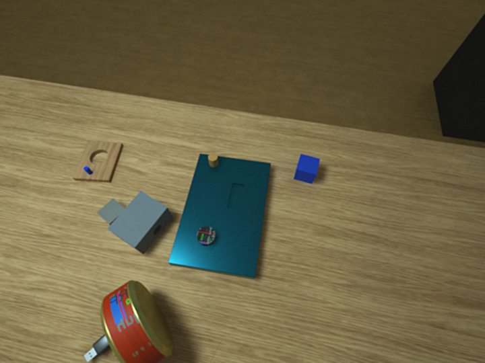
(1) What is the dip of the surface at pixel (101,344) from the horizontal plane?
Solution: 0°.
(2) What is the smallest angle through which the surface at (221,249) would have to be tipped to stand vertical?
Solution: 90°.
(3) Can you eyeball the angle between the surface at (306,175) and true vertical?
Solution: 1°.
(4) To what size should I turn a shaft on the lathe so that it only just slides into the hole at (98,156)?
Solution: 2.7 cm.
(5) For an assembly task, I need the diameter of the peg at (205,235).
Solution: 2.3 cm.
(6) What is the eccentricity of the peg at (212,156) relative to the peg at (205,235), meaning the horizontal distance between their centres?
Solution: 11.2 cm.
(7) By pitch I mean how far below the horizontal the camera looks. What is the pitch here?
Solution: 62°.
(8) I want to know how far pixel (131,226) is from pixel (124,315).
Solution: 11.8 cm.
